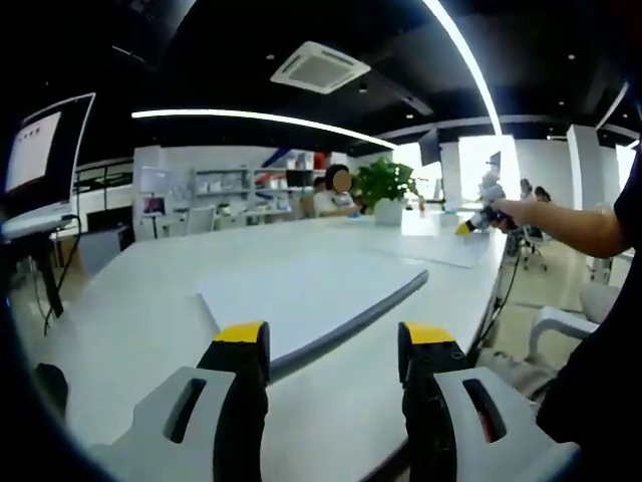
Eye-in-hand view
Question: Kindly provide the distance between the surface at [192, 217] and the surface at [396, 400].
Options: 2.2 metres | 3.6 metres
Answer: 2.2 metres

Question: What is the distance between the camera and the surface at [158, 192]?
Options: 2.2 metres | 4.7 metres
Answer: 2.2 metres

Question: Which sits closer to the camera, the surface at [245, 309] or the surface at [396, 400], in this frame?
Options: the surface at [396, 400] | the surface at [245, 309]
Answer: the surface at [396, 400]

Question: How much further from the lens than the surface at [231, 331] is the surface at [479, 98]?
Options: 2.7 metres | 5.8 metres
Answer: 2.7 metres

Question: how far away is the surface at [471, 85] from the surface at [479, 98]
Options: 0.6 metres | 0.3 metres
Answer: 0.6 metres

Question: Tell me how far into the scene the surface at [471, 85] sits, measured from the camera.
Options: 1.3 metres | 4.5 metres | 2.5 metres | 0.7 metres
Answer: 2.5 metres

Question: What's the range from the camera to the surface at [192, 217]?
Options: 2.8 metres | 1.7 metres
Answer: 1.7 metres

Question: how far the surface at [158, 192] from the surface at [231, 331]
Options: 0.5 metres | 0.9 metres | 1.7 metres | 3.2 metres
Answer: 3.2 metres

